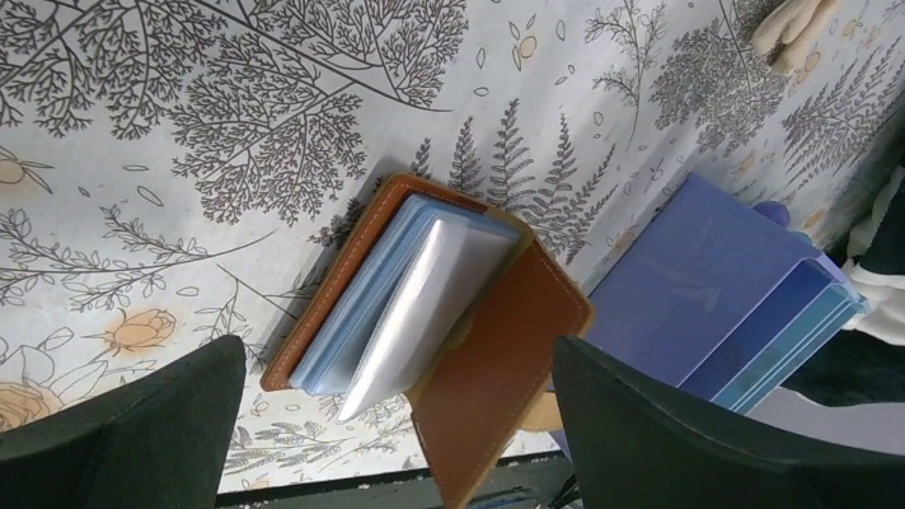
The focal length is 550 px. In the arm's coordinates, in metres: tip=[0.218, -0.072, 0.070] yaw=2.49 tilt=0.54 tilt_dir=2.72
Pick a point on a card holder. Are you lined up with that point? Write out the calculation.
Card holder: pixel (498, 355)
Where the gripper would land: (313, 218)
Offset right in the image ≈ 0.055 m
Offset up in the image ≈ -0.060 m
Image right, in the arm's axes = (cos(yaw), sin(yaw)) = (cos(2.49), sin(2.49)) = (-0.795, 0.606)
Image up, in the arm's axes = (-sin(yaw), cos(yaw)) = (-0.606, -0.795)
Move = offset right × image right + offset up × image up = 0.055 × (-0.795, 0.606) + (-0.060) × (-0.606, -0.795) = (-0.007, 0.081) m
New position = tip + move = (0.218, -0.072) + (-0.007, 0.081) = (0.211, 0.009) m
Distance to move = √((-0.007)² + 0.081²) = 0.081 m
Lined up (within 0.02 m)? 0.081 ≥ 0.02, so no
